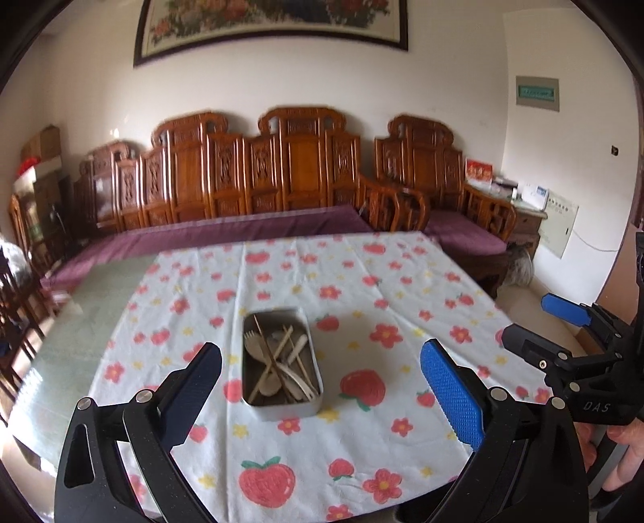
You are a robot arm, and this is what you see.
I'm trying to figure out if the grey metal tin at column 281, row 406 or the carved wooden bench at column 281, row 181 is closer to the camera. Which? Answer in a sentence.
Of the grey metal tin at column 281, row 406 and the carved wooden bench at column 281, row 181, the camera is closer to the grey metal tin.
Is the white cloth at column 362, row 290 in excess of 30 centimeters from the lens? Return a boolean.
True
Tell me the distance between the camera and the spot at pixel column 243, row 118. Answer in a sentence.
The spot at pixel column 243, row 118 has a depth from the camera of 121.0 centimeters.
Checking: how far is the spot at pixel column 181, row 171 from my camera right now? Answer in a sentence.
From where the picture was taken, the spot at pixel column 181, row 171 is about 122.3 centimeters away.
